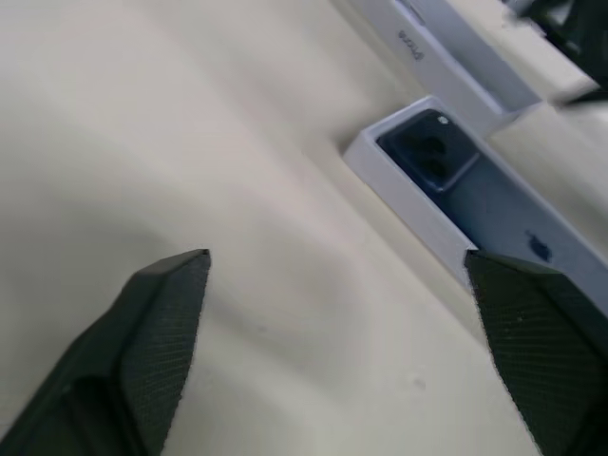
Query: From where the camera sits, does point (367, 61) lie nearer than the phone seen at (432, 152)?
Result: No.
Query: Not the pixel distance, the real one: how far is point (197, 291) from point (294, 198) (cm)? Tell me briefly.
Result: The distance of point (197, 291) from point (294, 198) is about 9.1 cm.
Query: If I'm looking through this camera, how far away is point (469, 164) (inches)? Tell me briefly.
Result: From where the picture was taken, point (469, 164) is about 8.2 in away.
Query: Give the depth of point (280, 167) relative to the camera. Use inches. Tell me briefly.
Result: From where the picture was taken, point (280, 167) is about 7.1 in away.
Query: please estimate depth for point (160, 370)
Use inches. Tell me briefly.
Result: Point (160, 370) lies at roughly 2.7 in from the camera.
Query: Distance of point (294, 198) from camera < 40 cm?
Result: Yes.
